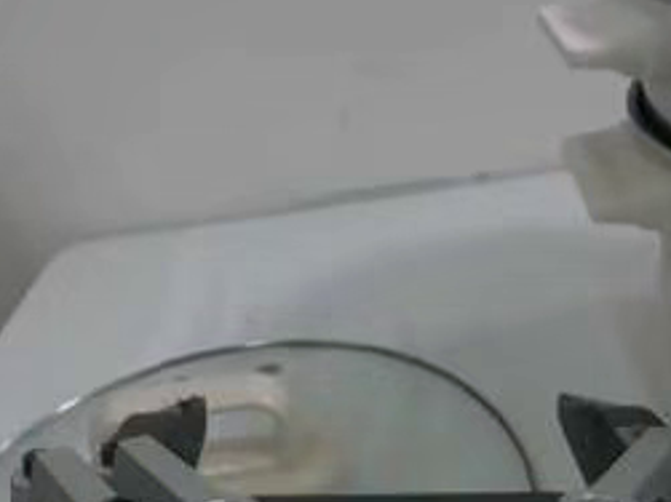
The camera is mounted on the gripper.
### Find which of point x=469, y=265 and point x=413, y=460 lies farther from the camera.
point x=469, y=265

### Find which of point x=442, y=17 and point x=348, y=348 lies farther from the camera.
point x=442, y=17

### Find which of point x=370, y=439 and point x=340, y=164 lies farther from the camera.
point x=340, y=164

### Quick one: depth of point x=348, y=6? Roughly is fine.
approximately 0.66 m

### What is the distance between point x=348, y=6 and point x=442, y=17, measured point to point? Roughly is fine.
approximately 0.07 m

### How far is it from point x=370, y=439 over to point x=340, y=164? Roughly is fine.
approximately 0.32 m

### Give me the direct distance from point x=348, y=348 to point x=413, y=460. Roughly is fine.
approximately 0.10 m

